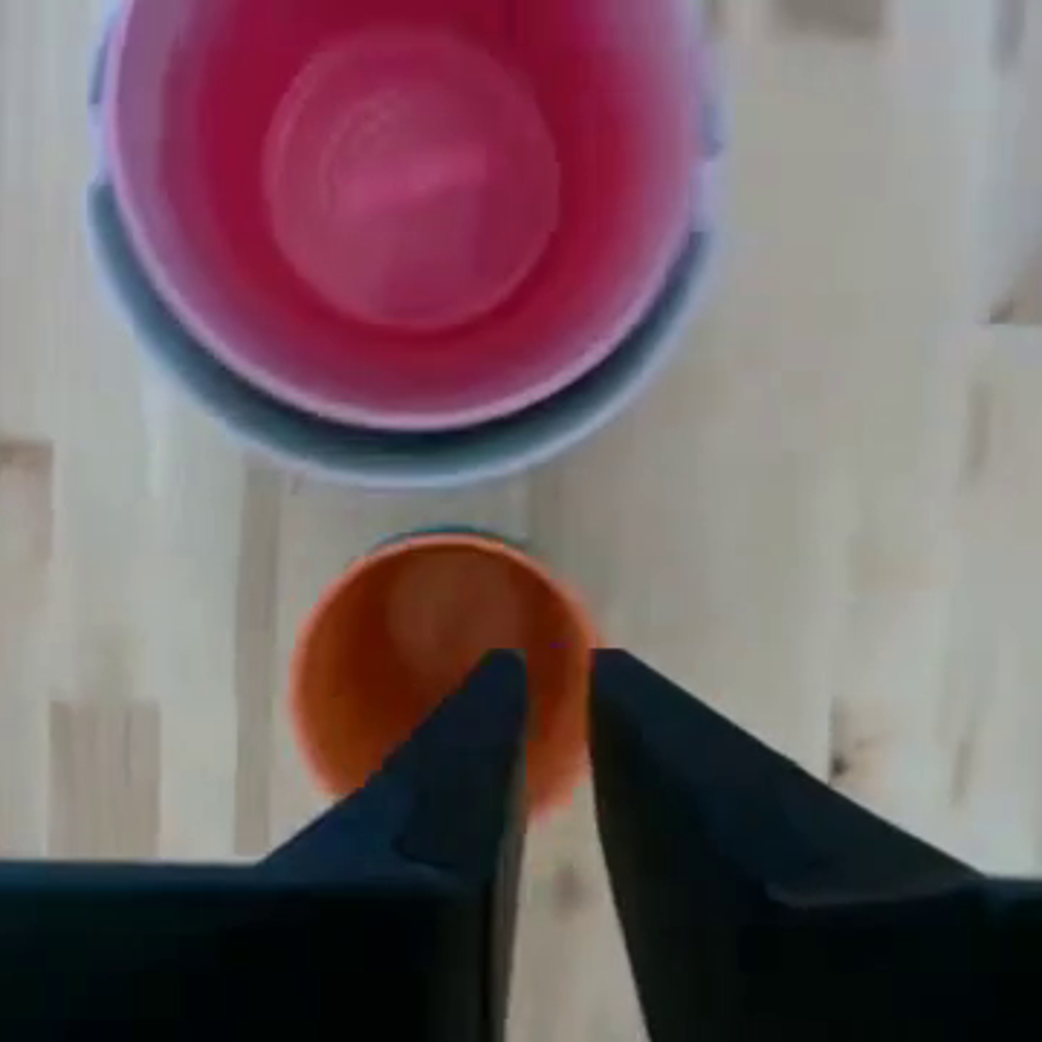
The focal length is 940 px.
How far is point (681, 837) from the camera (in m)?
0.071
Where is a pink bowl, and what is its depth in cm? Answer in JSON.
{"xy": [403, 163], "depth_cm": 29.5}
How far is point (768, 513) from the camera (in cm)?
36.3
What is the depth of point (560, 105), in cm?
28.6
